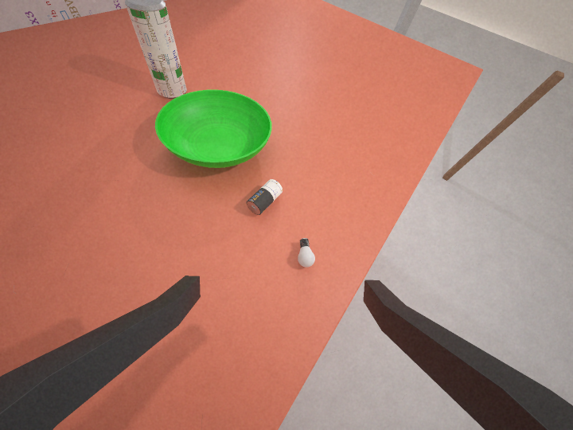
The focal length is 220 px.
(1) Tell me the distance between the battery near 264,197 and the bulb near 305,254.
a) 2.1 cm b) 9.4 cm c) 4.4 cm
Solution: b) 9.4 cm
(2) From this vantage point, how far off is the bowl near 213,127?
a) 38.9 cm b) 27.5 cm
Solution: a) 38.9 cm
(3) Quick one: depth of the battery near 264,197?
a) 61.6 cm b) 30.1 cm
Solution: b) 30.1 cm
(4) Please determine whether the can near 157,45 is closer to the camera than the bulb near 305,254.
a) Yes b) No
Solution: b) No
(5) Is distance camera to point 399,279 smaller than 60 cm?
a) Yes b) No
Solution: b) No
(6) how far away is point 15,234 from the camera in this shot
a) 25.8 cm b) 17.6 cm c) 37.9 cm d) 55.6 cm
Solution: a) 25.8 cm
